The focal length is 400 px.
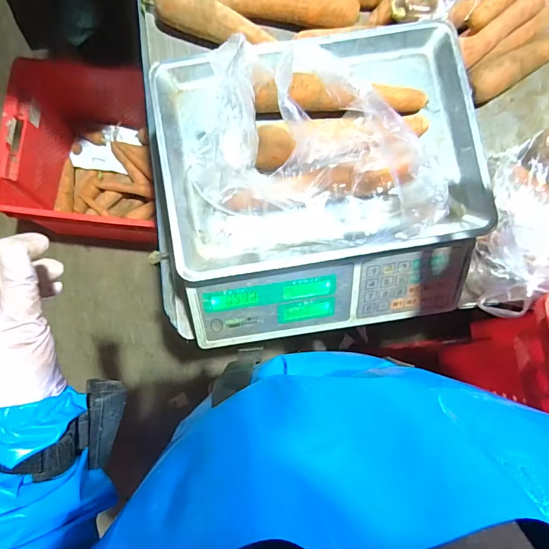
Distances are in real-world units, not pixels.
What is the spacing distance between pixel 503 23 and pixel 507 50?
4.8 cm

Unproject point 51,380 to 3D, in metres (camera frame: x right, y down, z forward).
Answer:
(-0.157, 0.074, 0.266)

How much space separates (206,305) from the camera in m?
0.47

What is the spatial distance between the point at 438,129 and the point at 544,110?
268 mm

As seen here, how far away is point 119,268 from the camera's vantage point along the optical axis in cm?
133.0

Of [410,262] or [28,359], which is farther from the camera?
[410,262]

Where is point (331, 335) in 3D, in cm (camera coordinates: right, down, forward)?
(17.9, 20.0, 131.8)

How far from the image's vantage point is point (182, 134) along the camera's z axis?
17.59 inches

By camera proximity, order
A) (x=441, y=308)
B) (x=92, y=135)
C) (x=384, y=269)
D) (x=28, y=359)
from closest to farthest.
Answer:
(x=28, y=359) → (x=384, y=269) → (x=441, y=308) → (x=92, y=135)

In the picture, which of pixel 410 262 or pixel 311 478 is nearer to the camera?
pixel 311 478

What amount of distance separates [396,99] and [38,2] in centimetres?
71.7

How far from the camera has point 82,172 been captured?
133.1cm

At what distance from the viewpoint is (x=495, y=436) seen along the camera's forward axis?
0.695 ft

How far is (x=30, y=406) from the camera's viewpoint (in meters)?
0.25

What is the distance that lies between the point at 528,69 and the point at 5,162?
1153 mm

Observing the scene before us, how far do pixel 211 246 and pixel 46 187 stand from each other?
3.562 feet

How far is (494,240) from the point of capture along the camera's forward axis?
1.611 ft

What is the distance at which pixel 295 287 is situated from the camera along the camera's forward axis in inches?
18.79

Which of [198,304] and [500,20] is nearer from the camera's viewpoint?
[198,304]

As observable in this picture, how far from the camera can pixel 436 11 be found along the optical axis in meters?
0.55

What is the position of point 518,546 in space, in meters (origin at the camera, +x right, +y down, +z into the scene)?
(0.101, 0.114, 0.172)

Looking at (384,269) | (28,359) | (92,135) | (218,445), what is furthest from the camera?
(92,135)

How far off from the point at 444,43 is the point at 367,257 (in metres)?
0.25
